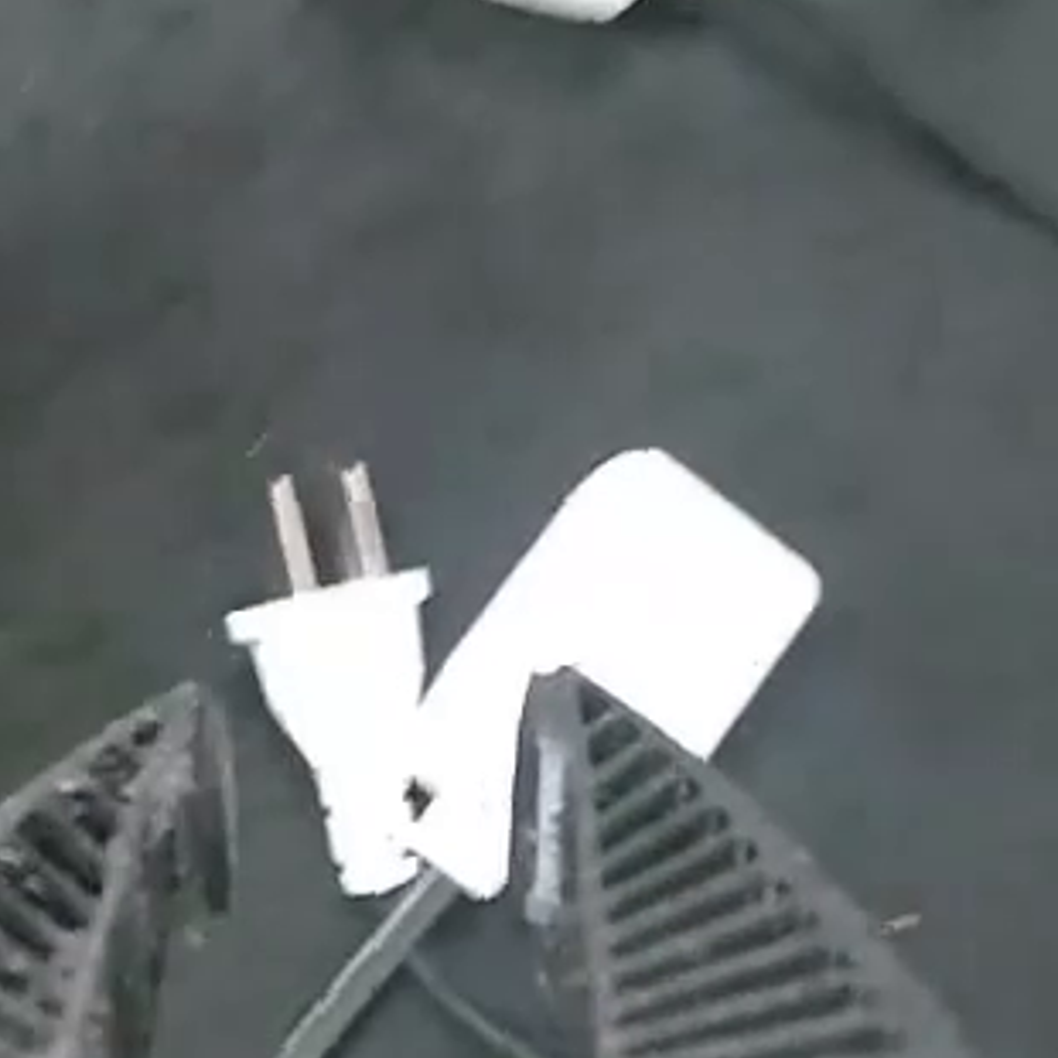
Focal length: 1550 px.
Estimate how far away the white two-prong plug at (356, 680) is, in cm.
19.8
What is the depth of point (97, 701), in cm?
19.8
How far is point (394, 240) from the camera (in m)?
0.217
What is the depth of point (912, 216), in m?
0.229
